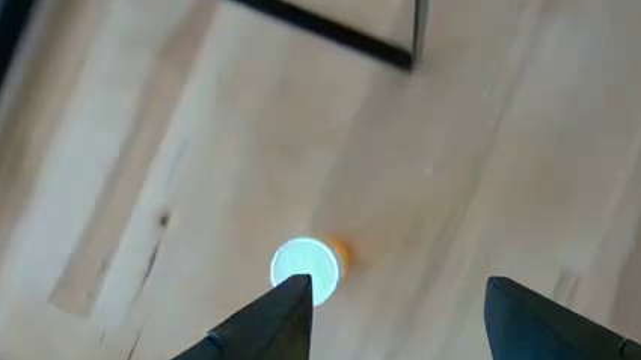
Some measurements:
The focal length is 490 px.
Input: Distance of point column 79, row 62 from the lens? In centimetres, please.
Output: 27.8
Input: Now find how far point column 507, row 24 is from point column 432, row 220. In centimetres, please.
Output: 10.5
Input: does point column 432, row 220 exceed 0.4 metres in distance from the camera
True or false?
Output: False
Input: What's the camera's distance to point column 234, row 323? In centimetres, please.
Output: 8.0
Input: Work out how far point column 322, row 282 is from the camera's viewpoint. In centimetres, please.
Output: 18.6
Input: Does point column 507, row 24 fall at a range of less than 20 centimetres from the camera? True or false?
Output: False
